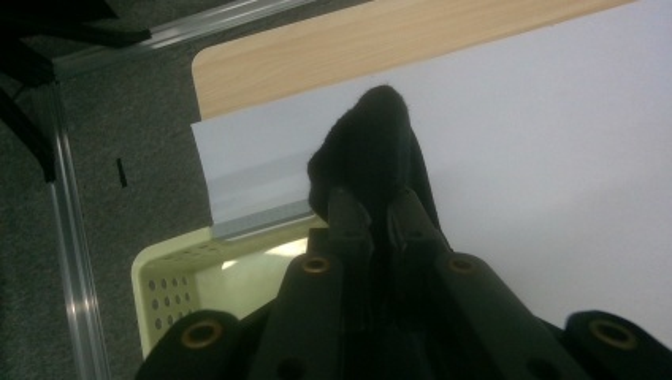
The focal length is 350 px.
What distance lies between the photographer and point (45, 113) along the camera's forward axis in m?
1.134

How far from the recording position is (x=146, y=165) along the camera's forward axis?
1.082 meters

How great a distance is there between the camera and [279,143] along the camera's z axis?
0.357 meters

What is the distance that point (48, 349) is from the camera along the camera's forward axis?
1.010 m

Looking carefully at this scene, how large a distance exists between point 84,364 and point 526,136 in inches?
49.68

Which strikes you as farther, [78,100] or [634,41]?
[78,100]

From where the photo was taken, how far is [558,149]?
34.1 centimetres

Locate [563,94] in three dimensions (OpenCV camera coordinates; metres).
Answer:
(0.234, -0.099, 0.351)

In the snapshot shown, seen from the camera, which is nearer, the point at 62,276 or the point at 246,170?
the point at 246,170

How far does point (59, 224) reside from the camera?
1066mm

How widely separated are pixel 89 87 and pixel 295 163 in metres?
1.157

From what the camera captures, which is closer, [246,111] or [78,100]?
[246,111]

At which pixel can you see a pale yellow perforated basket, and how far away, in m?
(167, 285), 0.289 m

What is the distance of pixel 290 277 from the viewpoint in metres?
0.069

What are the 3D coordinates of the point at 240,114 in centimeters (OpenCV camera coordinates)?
(-10.2, -8.0, 36.5)

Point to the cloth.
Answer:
(373,138)

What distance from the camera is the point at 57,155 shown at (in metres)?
1.105

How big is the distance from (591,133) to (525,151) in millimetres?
69

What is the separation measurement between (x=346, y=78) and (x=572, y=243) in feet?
0.935
